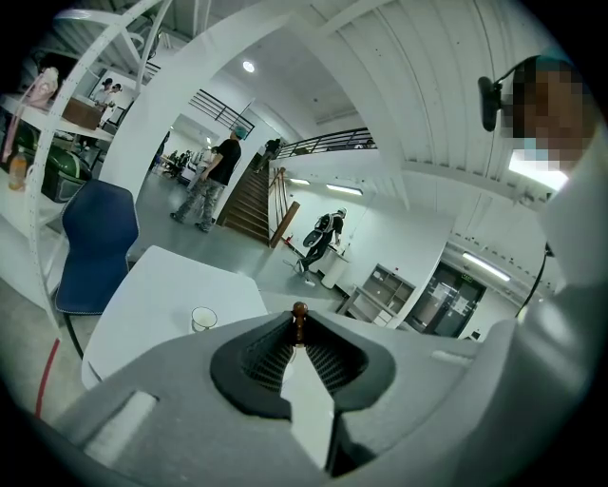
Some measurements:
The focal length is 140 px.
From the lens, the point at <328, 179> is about 434.5 centimetres away.
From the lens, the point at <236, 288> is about 71.7 centimetres away.
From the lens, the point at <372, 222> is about 325.3 centimetres away.
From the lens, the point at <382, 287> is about 256.7 centimetres away.
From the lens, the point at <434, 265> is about 208.7 centimetres away.
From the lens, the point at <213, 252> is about 178.5 centimetres away.
